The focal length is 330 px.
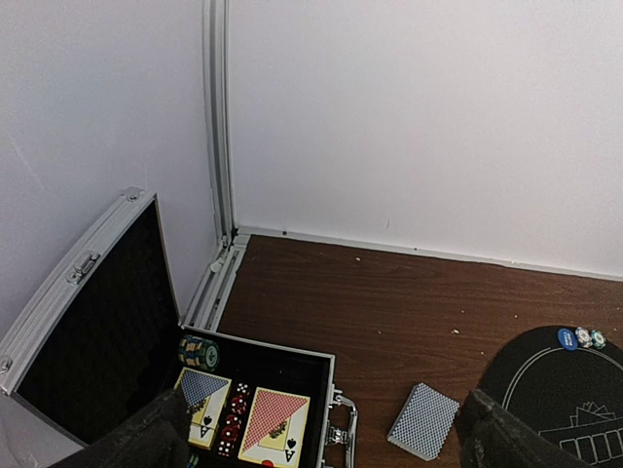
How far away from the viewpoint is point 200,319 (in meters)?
0.473

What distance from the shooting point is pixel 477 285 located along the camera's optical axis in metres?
0.559

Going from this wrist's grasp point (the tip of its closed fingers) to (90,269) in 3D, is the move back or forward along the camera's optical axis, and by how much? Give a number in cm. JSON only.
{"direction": "forward", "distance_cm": 9.6}

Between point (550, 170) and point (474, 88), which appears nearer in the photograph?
point (474, 88)

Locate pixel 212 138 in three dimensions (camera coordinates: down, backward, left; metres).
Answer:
(-0.173, -0.506, 0.178)

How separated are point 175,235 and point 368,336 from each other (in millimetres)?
315

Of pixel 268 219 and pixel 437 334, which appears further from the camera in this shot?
pixel 268 219

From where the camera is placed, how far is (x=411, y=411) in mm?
352

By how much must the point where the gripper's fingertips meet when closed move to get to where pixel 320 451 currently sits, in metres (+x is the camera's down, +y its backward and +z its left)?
(0.165, -0.204, 0.000)

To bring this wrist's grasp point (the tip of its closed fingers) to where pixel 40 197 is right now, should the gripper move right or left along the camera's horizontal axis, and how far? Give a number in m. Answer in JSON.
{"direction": "left", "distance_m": 0.208}

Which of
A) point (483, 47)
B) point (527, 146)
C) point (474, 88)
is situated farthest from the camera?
point (527, 146)

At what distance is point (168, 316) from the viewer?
0.372 meters

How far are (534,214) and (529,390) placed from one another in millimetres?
345

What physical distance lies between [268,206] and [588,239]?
711 mm

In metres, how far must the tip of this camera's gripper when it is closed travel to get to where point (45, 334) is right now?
0.177

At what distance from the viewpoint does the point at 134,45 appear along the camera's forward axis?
25.3 centimetres

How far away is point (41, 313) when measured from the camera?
0.156m

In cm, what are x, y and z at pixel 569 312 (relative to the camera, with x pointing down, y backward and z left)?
(13.8, -51.6, -50.2)

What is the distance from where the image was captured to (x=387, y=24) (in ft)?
1.305

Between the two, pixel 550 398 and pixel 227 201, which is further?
pixel 227 201

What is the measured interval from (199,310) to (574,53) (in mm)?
752

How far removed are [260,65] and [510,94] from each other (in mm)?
403

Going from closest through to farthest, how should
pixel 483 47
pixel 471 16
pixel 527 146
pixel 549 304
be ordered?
pixel 471 16, pixel 483 47, pixel 527 146, pixel 549 304

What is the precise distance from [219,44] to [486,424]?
0.529m

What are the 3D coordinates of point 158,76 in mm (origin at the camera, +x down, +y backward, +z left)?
(-193, -316, 188)

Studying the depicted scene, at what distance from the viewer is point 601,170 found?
0.473 meters

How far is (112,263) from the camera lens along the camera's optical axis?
0.230m
